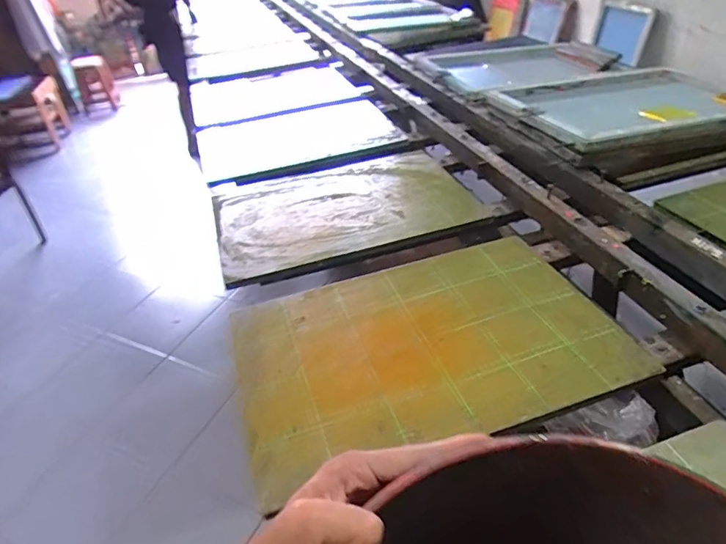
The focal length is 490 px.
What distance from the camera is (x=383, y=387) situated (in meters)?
0.72

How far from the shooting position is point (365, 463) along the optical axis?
287 mm

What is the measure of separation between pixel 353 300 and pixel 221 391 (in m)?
1.29

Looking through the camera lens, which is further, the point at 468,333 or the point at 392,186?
the point at 392,186

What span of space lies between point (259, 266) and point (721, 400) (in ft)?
5.35

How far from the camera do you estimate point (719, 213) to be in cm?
101.7

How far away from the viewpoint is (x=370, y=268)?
42.05 inches

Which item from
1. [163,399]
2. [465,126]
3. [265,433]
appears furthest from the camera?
[163,399]

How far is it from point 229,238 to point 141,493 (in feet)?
4.88

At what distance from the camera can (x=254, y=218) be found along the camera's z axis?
1.18 m

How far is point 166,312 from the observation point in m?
2.45

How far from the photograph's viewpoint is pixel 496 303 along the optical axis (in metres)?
0.86

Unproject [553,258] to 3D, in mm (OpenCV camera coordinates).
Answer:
(378, -27, 979)

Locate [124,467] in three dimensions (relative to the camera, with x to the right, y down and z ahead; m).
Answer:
(-0.991, 0.811, 2.046)

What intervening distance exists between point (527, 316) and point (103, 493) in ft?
6.51

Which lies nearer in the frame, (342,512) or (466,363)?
(342,512)

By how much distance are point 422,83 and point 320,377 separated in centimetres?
141.6

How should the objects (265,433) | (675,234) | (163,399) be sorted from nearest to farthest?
1. (265,433)
2. (675,234)
3. (163,399)

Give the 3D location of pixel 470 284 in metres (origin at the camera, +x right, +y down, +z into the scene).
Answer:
(0.197, 0.024, 0.905)

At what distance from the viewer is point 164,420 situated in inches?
80.72

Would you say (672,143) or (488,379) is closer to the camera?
(488,379)

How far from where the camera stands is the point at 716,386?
5.592ft

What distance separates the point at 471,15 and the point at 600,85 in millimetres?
1212
